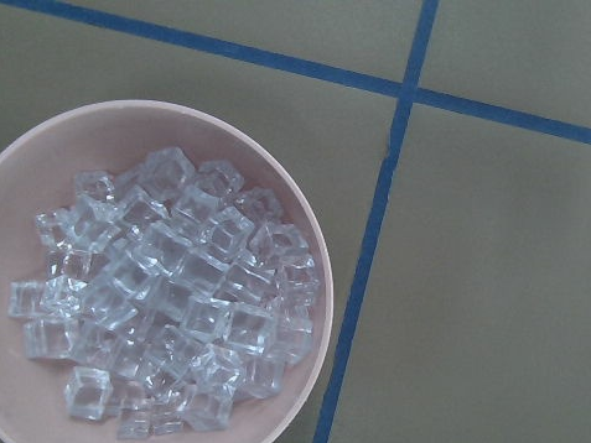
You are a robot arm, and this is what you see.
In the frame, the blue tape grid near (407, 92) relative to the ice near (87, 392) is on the right.
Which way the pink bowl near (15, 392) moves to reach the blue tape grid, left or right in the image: right.
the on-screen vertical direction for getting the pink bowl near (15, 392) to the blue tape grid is up
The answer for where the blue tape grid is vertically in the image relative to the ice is up.
